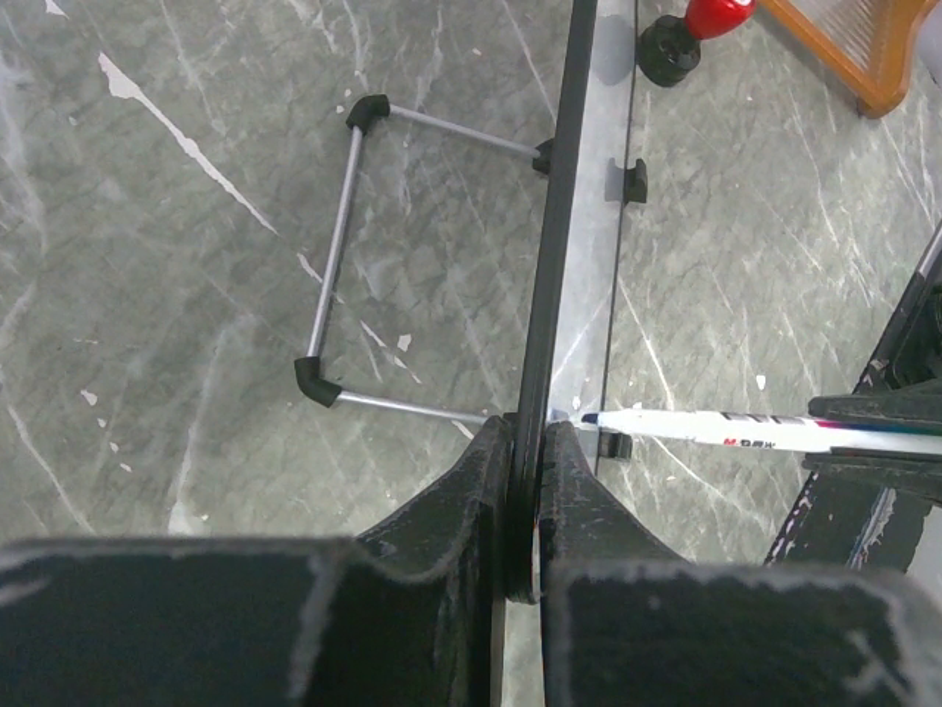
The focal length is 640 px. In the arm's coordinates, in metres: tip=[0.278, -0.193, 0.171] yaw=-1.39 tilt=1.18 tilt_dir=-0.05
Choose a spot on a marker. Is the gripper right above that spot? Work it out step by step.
Marker: at (782, 433)
Spot straight below the gripper: (368, 466)
Error right in the picture ≈ 0.082 m
Error up in the picture ≈ 0.005 m
Picture right, in the arm's axes = (cos(yaw), sin(yaw)) = (cos(-1.39), sin(-1.39)) = (0.180, -0.984)
Picture up, in the arm's axes = (-sin(yaw), cos(yaw)) = (0.984, 0.180)
Move = error right · picture right + error up · picture up = 0.082 · (0.180, -0.984) + 0.005 · (0.984, 0.180) = (0.020, -0.080) m
Goal = tip + move = (0.278, -0.193) + (0.020, -0.080) = (0.298, -0.273) m
Distance to move = √(0.020² + (-0.080)²) = 0.082 m
Lined up (within 0.02 m)? 0.082 ≥ 0.02, so no
